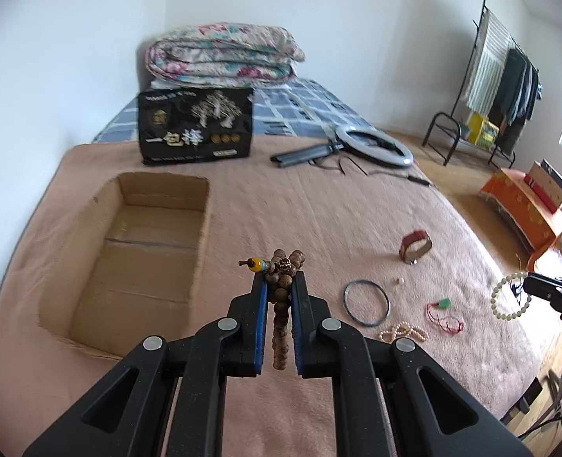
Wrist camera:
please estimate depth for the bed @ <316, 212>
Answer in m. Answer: roughly 0.406 meters
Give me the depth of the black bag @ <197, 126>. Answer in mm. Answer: roughly 415 millimeters
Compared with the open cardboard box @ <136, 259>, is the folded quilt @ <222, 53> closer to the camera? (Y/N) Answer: N
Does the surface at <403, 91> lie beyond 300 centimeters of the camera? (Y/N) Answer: N
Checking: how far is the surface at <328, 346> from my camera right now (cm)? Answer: roughly 7.1 centimeters
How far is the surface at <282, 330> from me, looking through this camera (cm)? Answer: roughly 11.4 centimeters
